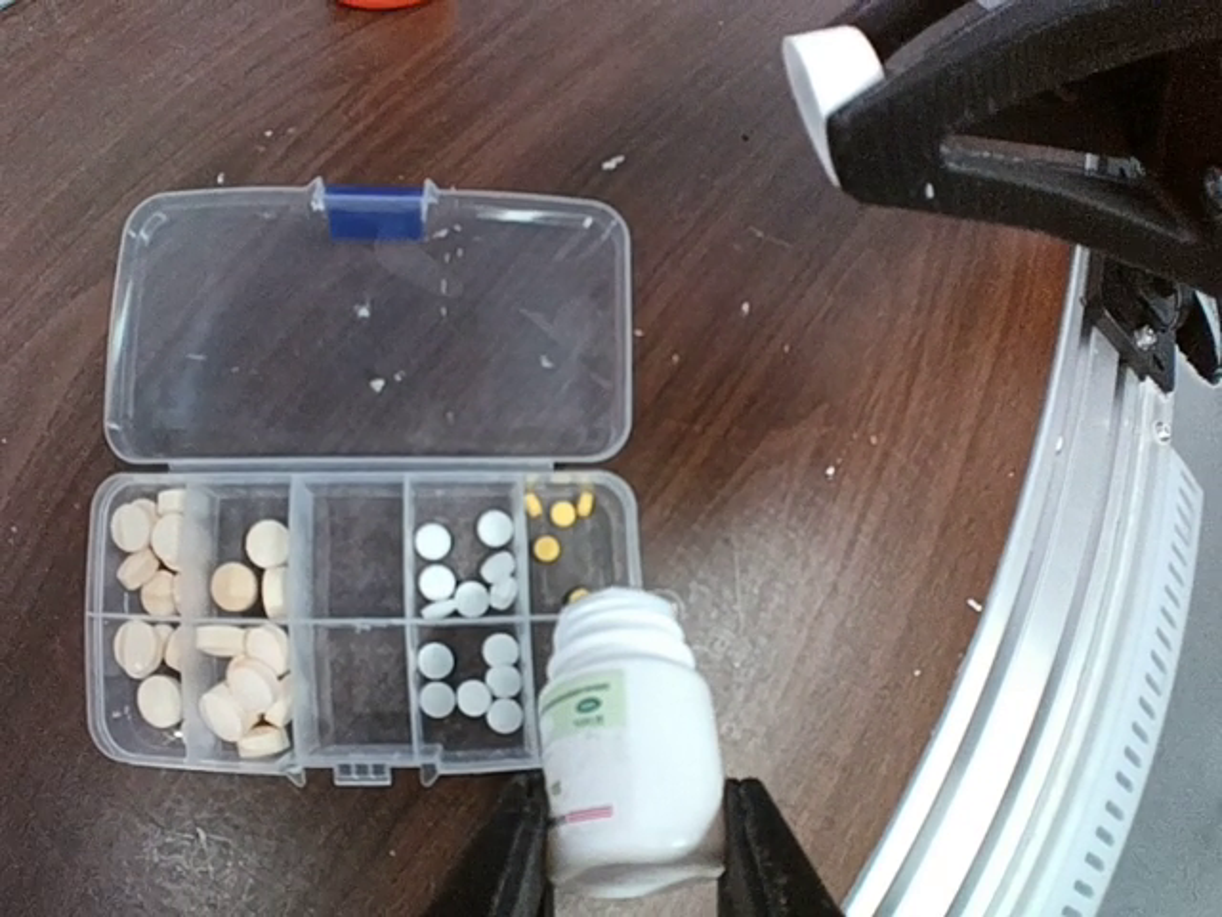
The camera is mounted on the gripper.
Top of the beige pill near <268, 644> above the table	17 mm
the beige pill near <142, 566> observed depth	118 mm
